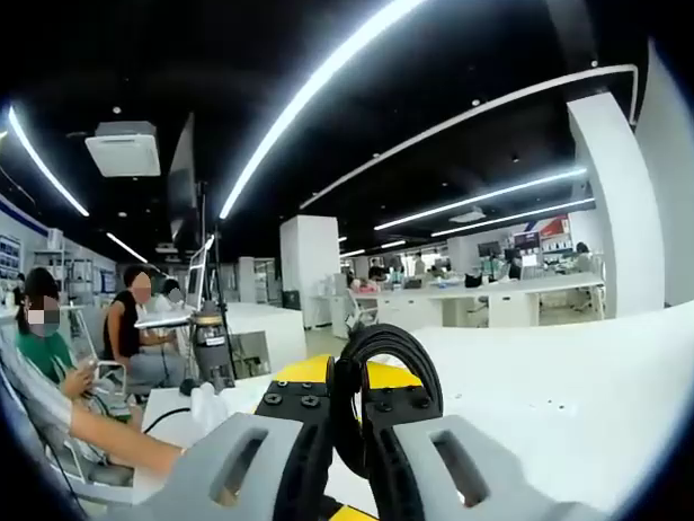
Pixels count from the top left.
Query: Are the camera and pixel x=157, y=160 separated by more than 20 ft?
Result: Nope.
Query: Could you estimate how far pixel x=468, y=130 is from the camera, in feet? A rough figure will do.
Result: ~8 ft.
Query: Relative to the camera, is pixel x=283, y=362 nearer than pixel x=270, y=266?
Result: Yep.
Query: what depth is pixel x=358, y=255 at
Answer in feet. A rough figure will do.
Result: ~17 ft.
